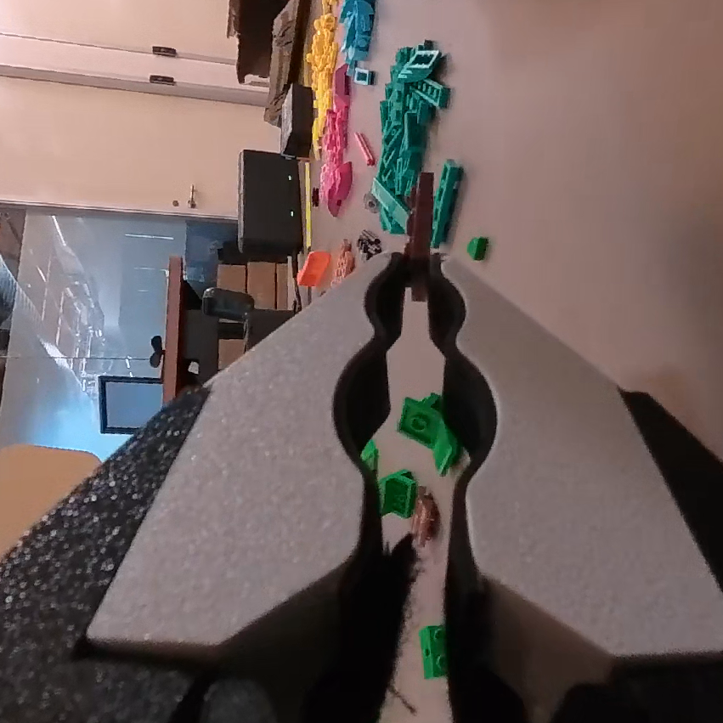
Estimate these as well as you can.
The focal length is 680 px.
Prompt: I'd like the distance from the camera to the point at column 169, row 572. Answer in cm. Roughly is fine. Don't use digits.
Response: seven centimetres

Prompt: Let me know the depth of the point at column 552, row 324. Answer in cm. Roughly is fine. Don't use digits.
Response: seventeen centimetres

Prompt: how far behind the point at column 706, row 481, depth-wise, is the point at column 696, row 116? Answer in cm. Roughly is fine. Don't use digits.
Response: four centimetres

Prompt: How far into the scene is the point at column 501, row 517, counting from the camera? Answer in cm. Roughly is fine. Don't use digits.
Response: eight centimetres

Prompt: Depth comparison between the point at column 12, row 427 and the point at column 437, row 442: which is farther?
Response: the point at column 12, row 427

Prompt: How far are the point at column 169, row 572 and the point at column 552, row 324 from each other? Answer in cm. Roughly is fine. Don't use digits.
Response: twelve centimetres

